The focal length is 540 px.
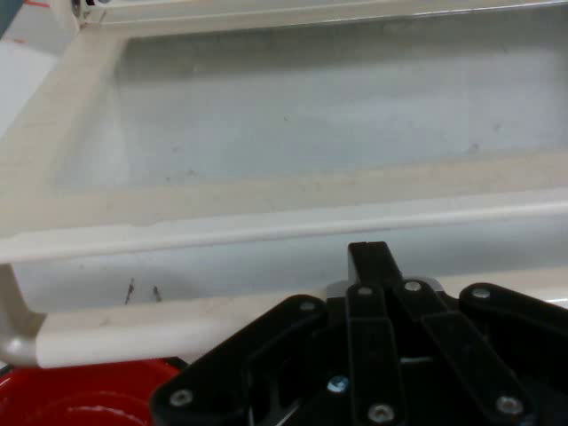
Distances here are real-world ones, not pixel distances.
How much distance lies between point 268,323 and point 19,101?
34.4 cm

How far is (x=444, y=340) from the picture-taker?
0.373ft

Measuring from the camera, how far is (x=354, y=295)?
14.4 cm

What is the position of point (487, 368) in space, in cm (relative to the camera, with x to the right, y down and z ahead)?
(3.8, 3.0, 10.3)

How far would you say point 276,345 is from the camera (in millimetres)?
126

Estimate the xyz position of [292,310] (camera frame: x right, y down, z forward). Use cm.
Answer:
(0.2, 2.5, 13.9)

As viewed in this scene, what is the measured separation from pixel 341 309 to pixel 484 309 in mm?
37

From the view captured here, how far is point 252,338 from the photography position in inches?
5.00

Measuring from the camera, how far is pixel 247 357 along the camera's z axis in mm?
120

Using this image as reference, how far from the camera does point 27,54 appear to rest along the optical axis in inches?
16.69

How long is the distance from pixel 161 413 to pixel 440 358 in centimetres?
5.6

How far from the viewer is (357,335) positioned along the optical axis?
11.9 cm

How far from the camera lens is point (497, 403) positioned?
0.304ft

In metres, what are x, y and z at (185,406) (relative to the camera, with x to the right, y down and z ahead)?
(-0.019, 0.037, 0.104)

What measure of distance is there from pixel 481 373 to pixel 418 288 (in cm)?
4.6

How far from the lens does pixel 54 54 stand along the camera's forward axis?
423 millimetres
